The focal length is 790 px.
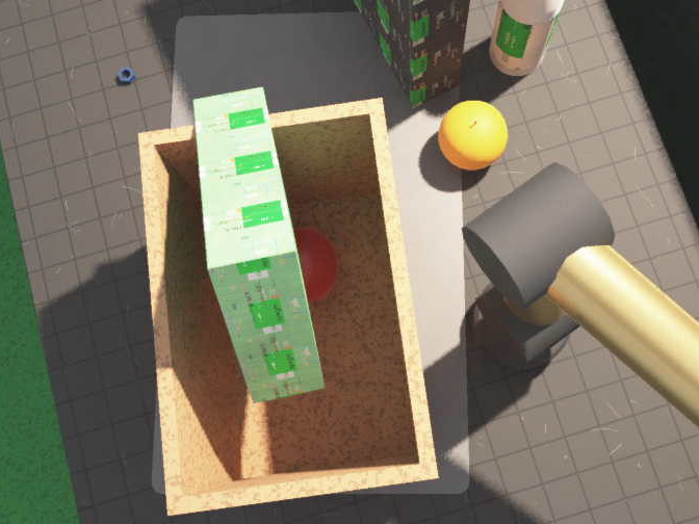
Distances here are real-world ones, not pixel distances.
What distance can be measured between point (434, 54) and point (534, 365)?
0.32 m

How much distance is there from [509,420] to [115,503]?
1.334 ft

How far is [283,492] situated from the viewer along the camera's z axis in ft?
1.89

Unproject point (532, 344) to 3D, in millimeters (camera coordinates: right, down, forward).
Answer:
(155, 70, 663)

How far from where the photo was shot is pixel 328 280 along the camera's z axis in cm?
77.3

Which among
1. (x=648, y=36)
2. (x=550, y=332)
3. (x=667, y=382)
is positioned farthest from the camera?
(x=648, y=36)

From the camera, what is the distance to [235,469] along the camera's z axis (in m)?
0.77

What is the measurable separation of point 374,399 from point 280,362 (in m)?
0.22

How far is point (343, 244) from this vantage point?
83.6 centimetres

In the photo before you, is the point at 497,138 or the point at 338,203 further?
the point at 338,203

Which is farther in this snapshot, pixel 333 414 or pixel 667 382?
pixel 333 414

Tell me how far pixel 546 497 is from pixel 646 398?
0.14 metres

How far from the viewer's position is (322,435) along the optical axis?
2.614ft

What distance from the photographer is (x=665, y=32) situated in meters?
1.01

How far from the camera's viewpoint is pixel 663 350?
1.746ft

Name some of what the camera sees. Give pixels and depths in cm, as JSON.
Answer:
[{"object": "box", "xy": [254, 246], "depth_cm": 53.3}]

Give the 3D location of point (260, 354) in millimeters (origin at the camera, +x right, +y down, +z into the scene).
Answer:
(-67, 70, 597)

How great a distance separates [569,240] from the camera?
1.742 feet
